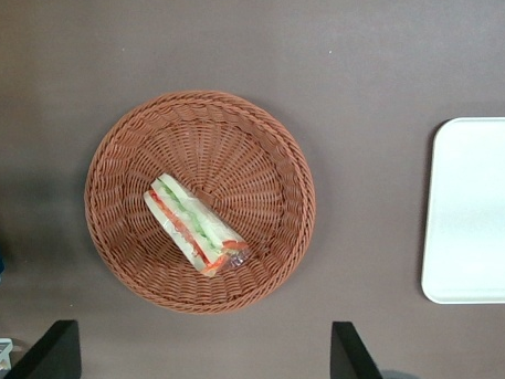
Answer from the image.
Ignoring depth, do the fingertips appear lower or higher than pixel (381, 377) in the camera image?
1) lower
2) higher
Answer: 2) higher
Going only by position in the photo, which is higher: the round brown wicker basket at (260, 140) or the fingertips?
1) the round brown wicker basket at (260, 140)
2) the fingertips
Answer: 1) the round brown wicker basket at (260, 140)
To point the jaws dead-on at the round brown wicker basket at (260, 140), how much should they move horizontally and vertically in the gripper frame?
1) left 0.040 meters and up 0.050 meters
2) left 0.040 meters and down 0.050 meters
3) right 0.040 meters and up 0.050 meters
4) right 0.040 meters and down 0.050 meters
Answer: 3) right 0.040 meters and up 0.050 meters
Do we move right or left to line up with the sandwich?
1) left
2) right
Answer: 1) left
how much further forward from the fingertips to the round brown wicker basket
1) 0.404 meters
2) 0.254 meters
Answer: 1) 0.404 meters
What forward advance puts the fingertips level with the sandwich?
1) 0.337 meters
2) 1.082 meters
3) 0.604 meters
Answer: 1) 0.337 meters
